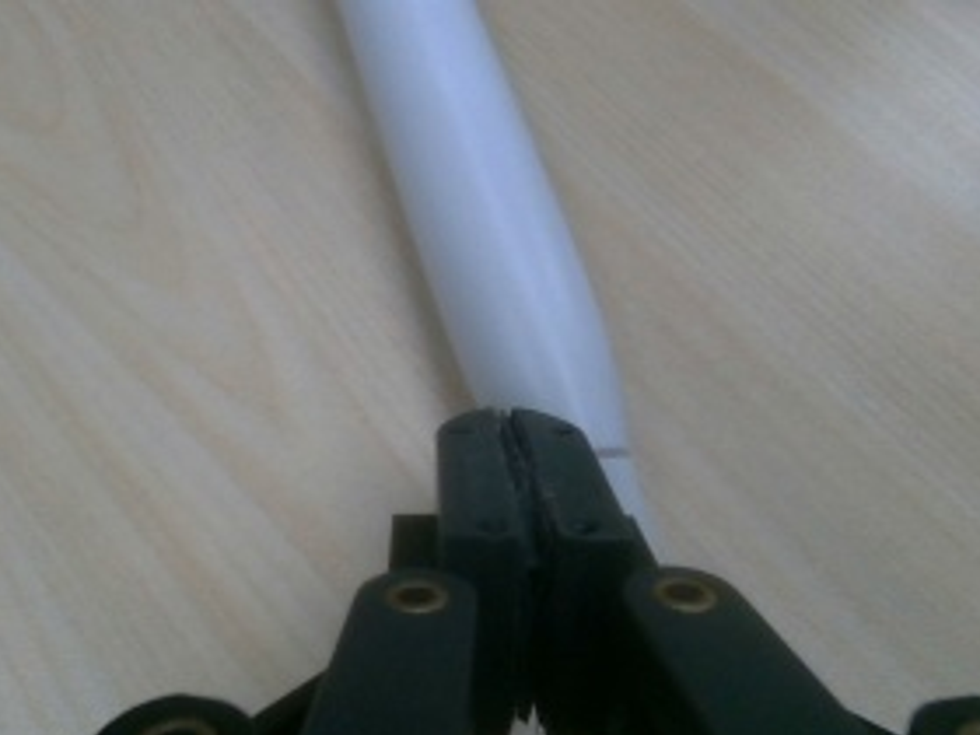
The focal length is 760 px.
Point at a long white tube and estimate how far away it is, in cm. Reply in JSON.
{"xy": [502, 267], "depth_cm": 11.0}
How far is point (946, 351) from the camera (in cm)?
14.2
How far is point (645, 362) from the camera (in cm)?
13.8
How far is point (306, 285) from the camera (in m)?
0.141
